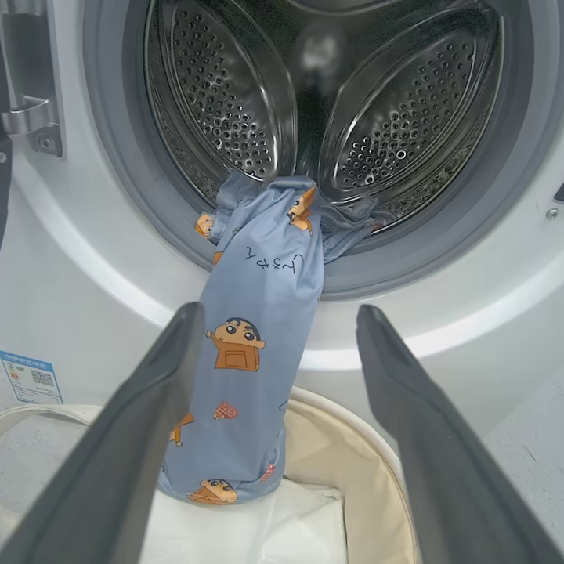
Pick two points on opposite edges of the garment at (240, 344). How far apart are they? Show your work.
Actual span ≈ 34.4 cm
Edges: (185, 497), (302, 176)
Span in pixels = √((302 - 185)² + (497 - 176)²) = 342 px
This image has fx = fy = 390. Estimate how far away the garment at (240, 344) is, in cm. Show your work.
Distance = focal length × actual span / span in pixels = 390 × 34.4 / 342 = 39.2 cm
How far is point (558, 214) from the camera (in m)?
0.30
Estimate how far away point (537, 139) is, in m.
0.26
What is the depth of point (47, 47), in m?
0.25
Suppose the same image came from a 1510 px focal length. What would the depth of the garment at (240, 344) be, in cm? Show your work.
Distance = focal length × actual span / span in pixels = 1510 × 34.4 / 342 = 151.9 cm
